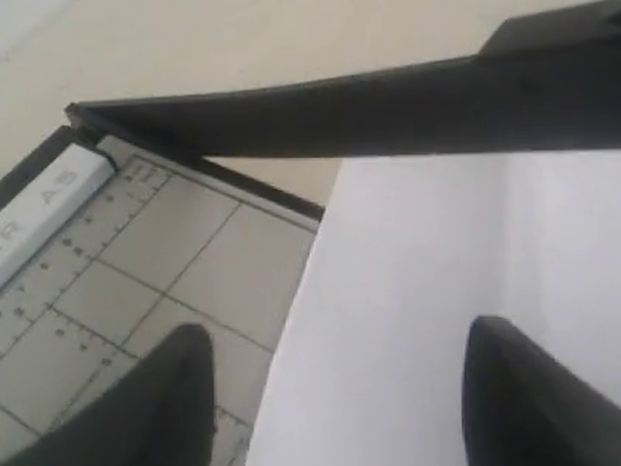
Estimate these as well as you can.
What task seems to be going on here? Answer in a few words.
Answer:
Cutting paper with a paper trimmer
For this image, is pixel <34, 154> less than 60 cm away from the camera? (yes/no)
Answer:
yes
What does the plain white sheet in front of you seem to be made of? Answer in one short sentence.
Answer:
It seems to be made of paper.
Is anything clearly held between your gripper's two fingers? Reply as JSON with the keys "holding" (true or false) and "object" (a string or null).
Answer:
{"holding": false, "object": null}
How far from the camera would you say pixel <595, 121> is? Tell me briefly.
Answer:
Roughly 13 cm.
